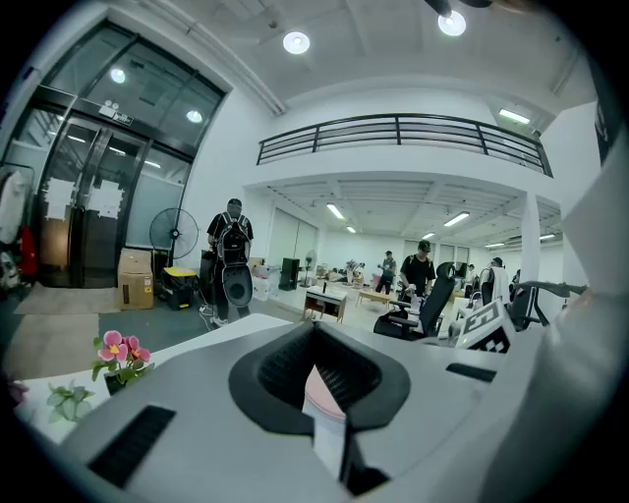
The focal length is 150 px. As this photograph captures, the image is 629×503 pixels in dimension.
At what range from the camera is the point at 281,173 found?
2979 millimetres

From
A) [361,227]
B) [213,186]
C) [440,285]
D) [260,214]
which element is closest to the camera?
[440,285]

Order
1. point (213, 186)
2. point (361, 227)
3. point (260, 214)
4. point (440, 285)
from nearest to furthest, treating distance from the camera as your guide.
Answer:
point (440, 285)
point (213, 186)
point (260, 214)
point (361, 227)

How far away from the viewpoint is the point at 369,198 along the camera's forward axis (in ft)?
12.785

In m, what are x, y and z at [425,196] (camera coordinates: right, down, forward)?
(2.714, -1.249, 3.018)

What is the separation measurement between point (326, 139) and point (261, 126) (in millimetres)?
2220

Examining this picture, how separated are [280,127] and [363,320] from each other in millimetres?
5551

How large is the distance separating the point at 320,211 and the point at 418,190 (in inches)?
152.21

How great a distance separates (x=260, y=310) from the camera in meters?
2.706

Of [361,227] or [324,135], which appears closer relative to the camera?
[324,135]

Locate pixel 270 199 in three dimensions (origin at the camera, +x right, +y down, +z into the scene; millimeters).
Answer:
(-1330, -1526, 4472)

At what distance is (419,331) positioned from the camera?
1251 millimetres

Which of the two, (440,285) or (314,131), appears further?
(314,131)

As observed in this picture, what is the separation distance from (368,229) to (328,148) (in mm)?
4278

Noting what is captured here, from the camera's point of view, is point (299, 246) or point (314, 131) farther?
point (299, 246)

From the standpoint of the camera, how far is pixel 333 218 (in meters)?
6.504

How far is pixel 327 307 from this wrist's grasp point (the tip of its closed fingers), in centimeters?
258.0

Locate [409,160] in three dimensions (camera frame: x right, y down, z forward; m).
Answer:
(1.493, -1.365, 1.883)

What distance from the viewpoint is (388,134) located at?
7.223 feet

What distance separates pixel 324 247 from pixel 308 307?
4.650 metres

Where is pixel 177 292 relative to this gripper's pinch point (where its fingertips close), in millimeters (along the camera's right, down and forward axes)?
(-1951, 579, 1545)

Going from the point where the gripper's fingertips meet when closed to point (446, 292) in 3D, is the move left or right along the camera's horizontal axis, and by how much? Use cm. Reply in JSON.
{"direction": "right", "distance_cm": 125.6}

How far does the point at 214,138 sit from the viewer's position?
8.158 feet

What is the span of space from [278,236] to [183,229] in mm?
3258

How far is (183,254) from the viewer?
2360 mm

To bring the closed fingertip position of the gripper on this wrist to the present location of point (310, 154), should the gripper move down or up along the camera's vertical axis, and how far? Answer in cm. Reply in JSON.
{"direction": "up", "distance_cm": 193.6}

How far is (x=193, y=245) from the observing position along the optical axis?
8.055ft
